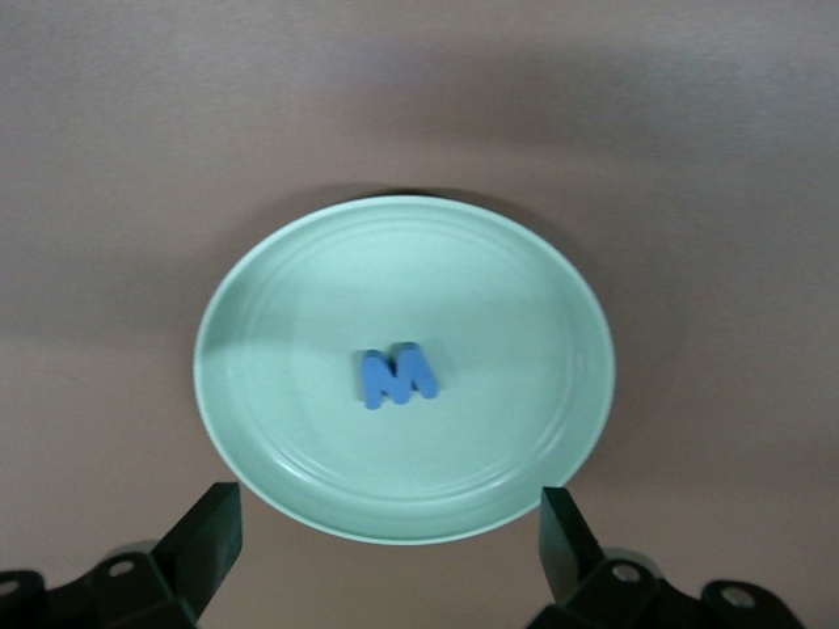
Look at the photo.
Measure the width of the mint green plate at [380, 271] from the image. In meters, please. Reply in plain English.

The breadth of the mint green plate at [380, 271] is about 0.196 m.

